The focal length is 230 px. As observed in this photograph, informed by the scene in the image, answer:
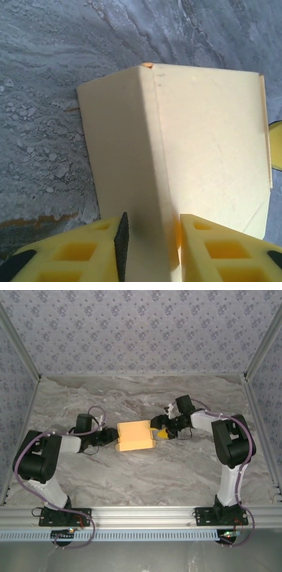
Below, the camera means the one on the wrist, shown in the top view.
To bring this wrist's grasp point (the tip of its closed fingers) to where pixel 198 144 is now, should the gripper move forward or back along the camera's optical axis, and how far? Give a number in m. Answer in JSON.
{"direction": "forward", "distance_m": 0.018}

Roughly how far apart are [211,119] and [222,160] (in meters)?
0.026

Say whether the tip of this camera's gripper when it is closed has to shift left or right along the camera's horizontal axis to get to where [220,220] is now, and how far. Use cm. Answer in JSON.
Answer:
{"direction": "right", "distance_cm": 4.0}

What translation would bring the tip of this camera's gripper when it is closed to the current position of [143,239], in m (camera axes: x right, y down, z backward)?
(-0.003, 0.005, -0.001)

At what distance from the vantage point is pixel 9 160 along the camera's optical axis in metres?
0.084

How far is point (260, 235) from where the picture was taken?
0.598 feet

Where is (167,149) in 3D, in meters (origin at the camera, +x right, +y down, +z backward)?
(0.011, 0.003, -0.091)

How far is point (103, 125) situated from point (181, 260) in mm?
60

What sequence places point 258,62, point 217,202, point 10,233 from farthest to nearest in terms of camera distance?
1. point 258,62
2. point 217,202
3. point 10,233

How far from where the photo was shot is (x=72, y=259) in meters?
0.070

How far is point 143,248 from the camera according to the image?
95 mm

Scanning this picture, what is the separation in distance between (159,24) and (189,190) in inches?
4.53

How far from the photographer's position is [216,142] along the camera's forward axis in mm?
126

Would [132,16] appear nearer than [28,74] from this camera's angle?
No

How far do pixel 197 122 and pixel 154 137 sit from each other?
0.034 metres

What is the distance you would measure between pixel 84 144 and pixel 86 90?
0.025m

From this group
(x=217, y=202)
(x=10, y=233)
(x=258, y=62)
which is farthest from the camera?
(x=258, y=62)

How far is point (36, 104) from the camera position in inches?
3.63

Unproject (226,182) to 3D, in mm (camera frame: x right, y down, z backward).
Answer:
(50, 24, -133)

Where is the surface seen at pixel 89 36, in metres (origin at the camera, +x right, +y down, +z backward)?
(-0.025, -0.051, -0.113)

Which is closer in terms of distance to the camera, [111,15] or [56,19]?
[56,19]

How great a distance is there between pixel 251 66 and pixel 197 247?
1.026 ft

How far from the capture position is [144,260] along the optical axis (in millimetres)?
96

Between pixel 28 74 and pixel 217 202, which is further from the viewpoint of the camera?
pixel 217 202

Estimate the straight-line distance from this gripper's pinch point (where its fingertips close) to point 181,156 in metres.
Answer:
0.032

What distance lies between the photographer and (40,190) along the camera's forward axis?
0.092 metres

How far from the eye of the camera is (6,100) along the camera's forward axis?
8.4cm
